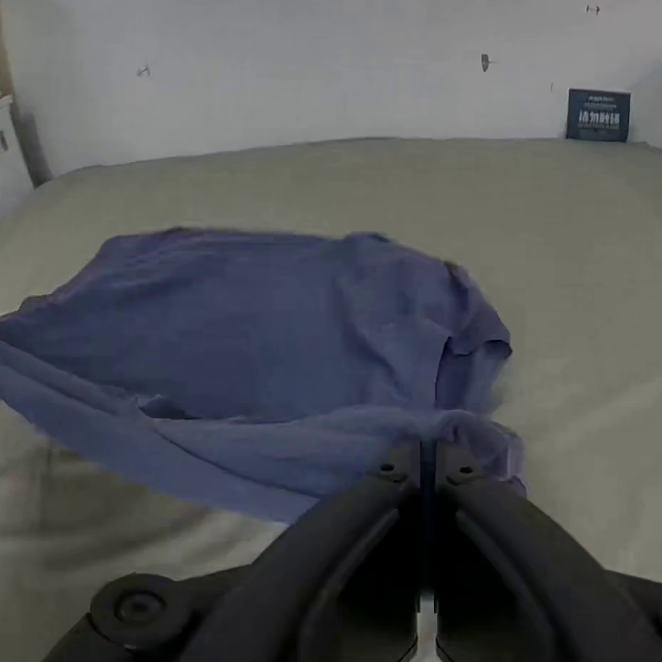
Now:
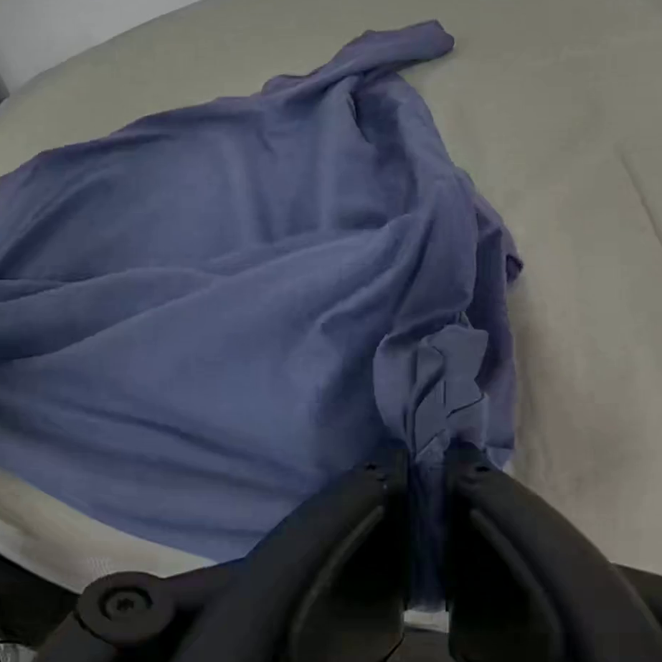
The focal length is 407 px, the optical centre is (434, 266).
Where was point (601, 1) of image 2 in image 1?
[657, 293]
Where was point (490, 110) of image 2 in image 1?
hidden
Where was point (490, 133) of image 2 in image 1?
hidden
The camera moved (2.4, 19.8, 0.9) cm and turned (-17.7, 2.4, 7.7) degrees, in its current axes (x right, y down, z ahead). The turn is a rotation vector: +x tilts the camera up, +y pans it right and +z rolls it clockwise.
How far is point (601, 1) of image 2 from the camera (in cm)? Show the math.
In image 1: (657, 293)
Lens distortion: too large to triangulate
Depth by eye ≈ 41.5 cm
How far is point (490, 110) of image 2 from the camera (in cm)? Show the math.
In image 1: hidden, so can't triangulate
Depth by eye ≈ 27.7 cm
